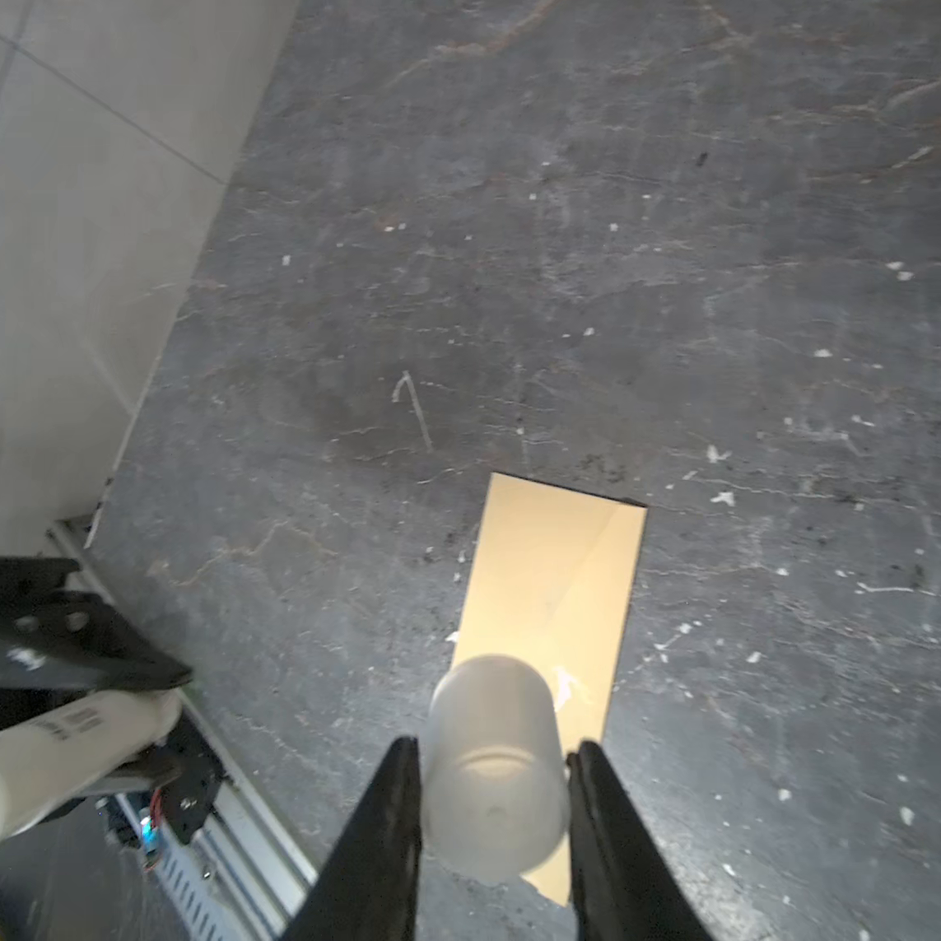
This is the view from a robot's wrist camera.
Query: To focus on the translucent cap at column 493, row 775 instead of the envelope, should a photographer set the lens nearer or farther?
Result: nearer
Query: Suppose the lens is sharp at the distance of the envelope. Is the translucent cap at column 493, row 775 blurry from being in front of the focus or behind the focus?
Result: in front of the focus
